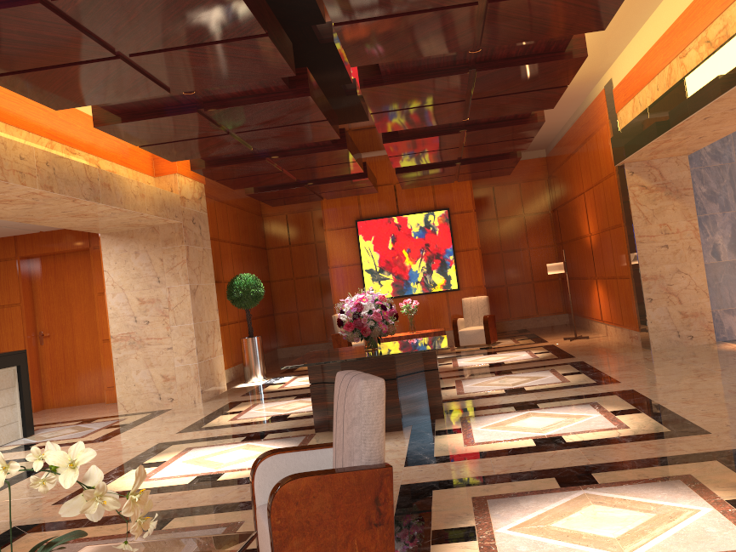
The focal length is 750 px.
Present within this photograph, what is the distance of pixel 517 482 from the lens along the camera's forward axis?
4.96 m

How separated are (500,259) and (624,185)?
695 cm

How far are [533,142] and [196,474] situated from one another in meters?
12.3

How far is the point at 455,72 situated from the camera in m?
7.05

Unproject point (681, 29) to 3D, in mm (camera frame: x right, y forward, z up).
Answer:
(3304, 7764, 2595)

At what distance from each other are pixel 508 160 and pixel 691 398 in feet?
21.9

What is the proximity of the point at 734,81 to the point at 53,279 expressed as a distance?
37.1 ft

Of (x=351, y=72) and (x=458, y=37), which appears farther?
(x=351, y=72)

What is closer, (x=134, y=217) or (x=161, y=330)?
(x=134, y=217)

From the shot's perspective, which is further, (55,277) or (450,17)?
(55,277)

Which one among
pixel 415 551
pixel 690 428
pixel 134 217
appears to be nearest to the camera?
pixel 415 551

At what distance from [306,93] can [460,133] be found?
10.8 feet

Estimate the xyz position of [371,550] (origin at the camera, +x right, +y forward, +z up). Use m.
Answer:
(0.02, 3.38, -1.21)

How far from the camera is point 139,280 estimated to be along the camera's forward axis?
1154cm

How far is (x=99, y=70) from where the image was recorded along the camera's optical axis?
18.8ft

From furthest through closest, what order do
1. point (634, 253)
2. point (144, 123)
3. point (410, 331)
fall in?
1. point (410, 331)
2. point (634, 253)
3. point (144, 123)

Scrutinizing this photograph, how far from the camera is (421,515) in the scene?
179 inches

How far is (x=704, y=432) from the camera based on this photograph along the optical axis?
564cm

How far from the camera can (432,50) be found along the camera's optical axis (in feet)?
20.4

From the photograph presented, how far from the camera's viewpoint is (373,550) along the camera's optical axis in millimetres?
3382

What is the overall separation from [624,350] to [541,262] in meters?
6.71

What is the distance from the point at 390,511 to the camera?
3.41m

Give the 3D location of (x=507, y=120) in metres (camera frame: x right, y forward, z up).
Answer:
(1.85, 9.85, 2.06)
